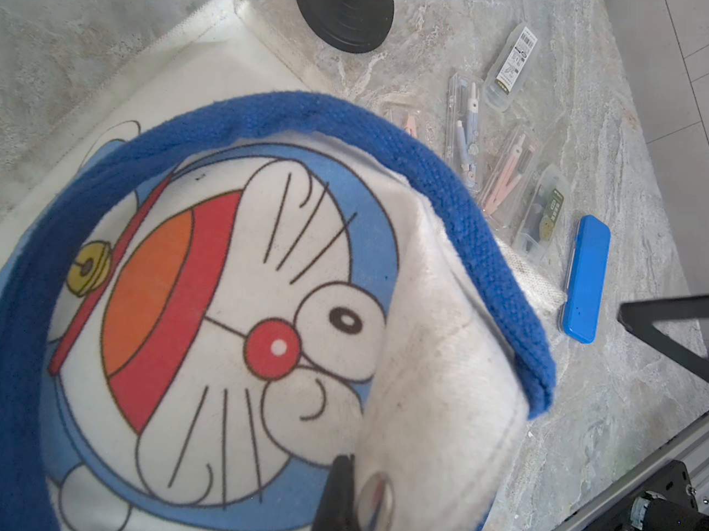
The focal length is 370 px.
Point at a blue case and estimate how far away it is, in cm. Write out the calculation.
Pixel: (580, 313)
Opposite edges: (576, 339), (596, 218)
Size in the image = sqrt((596 - 576)^2 + (339 - 218)^2) = 123 px
Physical size ≈ 15.8 cm
Distance = focal length * physical size / size in the image = 370 * 15.8 / 123 = 47.5 cm
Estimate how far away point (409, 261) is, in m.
0.12
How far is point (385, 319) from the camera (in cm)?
12.3
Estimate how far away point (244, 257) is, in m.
0.13
